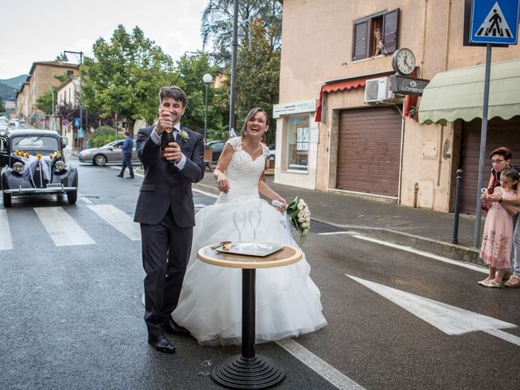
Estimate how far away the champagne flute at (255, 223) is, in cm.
405.9
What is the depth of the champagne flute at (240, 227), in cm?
401.6
